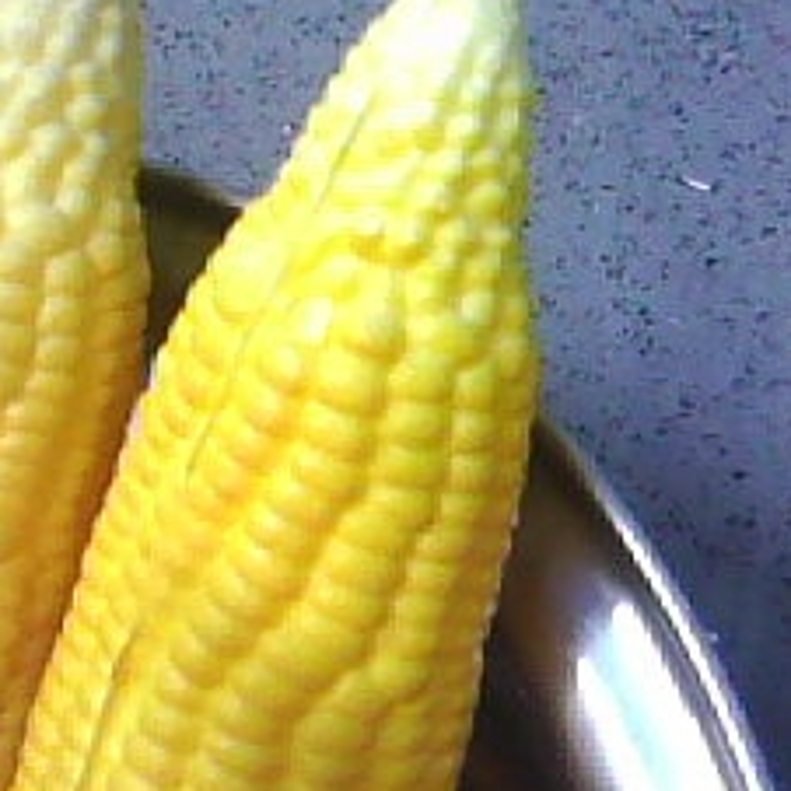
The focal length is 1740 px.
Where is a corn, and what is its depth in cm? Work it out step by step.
Location: (246, 740)
Edge pixels: (102, 509), (487, 612)
Apparent size = sqrt((487 - 102)**2 + (612 - 509)**2) = 399 px
Physical size ~ 4.3 cm
Distance = focal length * physical size / apparent size = 1740 * 4.3 / 399 = 18.8 cm
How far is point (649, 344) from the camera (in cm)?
35.7
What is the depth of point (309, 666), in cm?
17.7
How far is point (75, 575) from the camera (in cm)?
20.6
